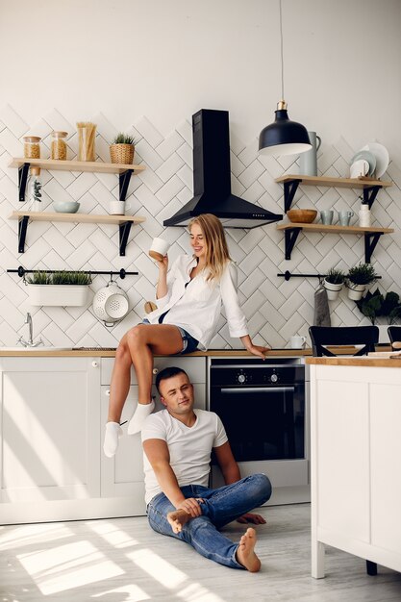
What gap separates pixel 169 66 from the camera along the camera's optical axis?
4.70m

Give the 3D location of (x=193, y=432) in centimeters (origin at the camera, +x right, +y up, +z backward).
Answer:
(-3, -63, -365)

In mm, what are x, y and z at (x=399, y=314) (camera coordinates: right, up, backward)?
(1290, -90, -4953)

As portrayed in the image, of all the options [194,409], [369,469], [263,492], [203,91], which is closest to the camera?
[369,469]

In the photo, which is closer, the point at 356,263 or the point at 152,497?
the point at 152,497

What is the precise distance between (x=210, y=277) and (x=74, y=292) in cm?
80

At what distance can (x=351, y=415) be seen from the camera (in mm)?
2586

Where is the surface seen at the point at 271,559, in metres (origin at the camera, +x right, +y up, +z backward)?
(0.28, -1.02, -3.02)

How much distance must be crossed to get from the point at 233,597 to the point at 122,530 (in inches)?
43.6

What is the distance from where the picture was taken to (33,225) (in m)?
4.36

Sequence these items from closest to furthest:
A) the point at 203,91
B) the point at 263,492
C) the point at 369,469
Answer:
the point at 369,469 < the point at 263,492 < the point at 203,91

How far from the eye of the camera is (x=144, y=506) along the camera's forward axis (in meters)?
3.87

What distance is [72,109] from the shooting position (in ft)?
14.7

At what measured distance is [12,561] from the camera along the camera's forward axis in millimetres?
3023

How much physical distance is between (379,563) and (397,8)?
4.14 meters

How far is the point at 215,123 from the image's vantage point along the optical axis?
182 inches

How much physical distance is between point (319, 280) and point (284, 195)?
1.95 feet

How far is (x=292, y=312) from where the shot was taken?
16.0 feet

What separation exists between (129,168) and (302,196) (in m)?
1.23

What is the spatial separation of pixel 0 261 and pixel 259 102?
1.92m

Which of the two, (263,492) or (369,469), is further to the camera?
(263,492)

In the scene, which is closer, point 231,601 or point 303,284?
point 231,601

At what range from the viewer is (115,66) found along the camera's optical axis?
4.58m
